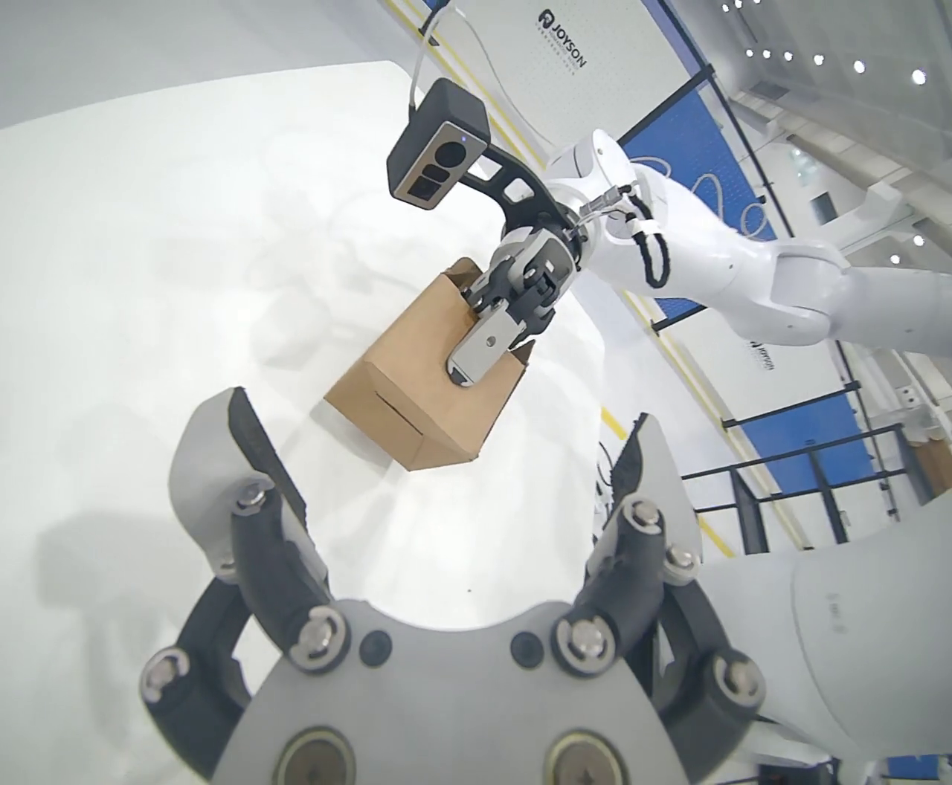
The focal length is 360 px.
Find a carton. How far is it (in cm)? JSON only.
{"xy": [407, 386], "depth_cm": 18.0}
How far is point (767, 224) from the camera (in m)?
2.29
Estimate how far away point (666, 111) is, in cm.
211.5
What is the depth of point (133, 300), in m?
0.19
